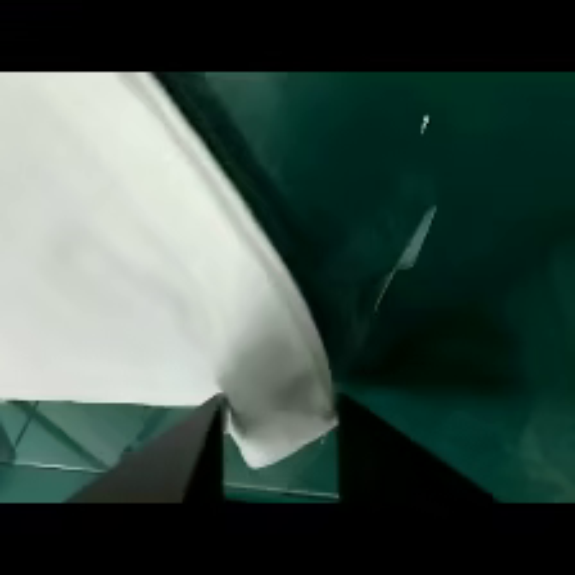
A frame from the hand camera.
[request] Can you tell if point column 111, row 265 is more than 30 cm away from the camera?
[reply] no
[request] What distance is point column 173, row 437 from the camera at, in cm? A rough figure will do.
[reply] Depth: 13 cm.
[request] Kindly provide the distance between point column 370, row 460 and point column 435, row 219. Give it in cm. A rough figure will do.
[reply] The distance is about 6 cm.
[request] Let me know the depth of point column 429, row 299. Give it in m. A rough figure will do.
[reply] Approximately 0.15 m.
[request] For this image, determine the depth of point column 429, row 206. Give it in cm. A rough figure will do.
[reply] Estimated at 14 cm.
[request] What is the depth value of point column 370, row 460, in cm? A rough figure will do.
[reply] It's roughly 12 cm from the lens.
